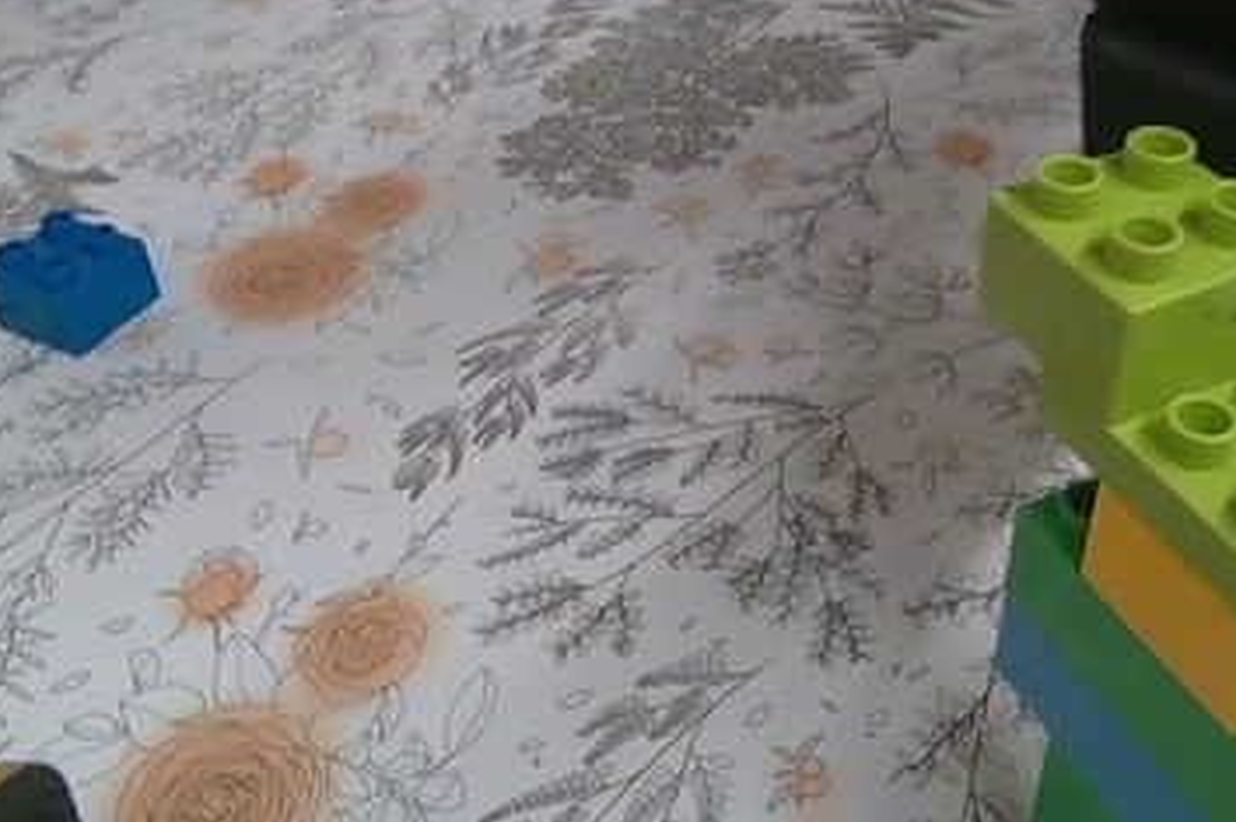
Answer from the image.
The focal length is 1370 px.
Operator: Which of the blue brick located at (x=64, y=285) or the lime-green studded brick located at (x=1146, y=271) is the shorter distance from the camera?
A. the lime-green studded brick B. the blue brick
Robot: A.
